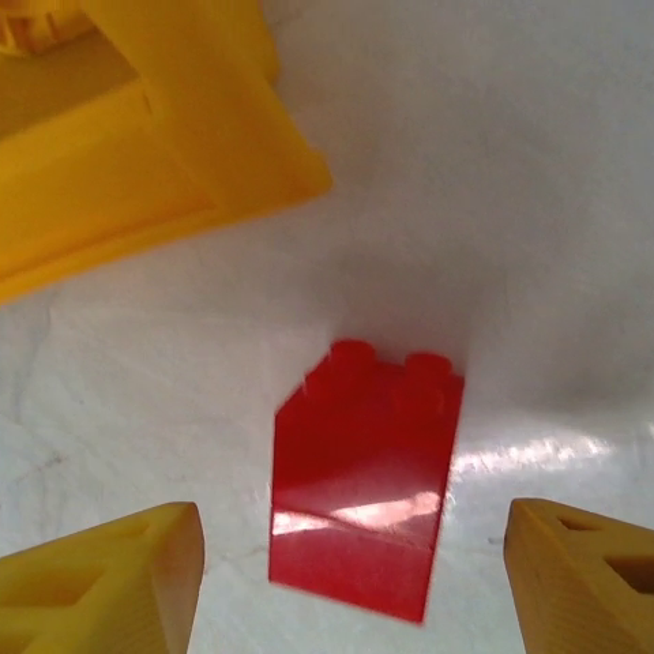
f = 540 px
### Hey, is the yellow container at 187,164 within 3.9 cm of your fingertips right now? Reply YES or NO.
NO.

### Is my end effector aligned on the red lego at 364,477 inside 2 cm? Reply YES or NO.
YES.

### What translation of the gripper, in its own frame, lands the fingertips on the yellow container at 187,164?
Left by 2.2 cm; up by 6.1 cm; forward by 0.6 cm.

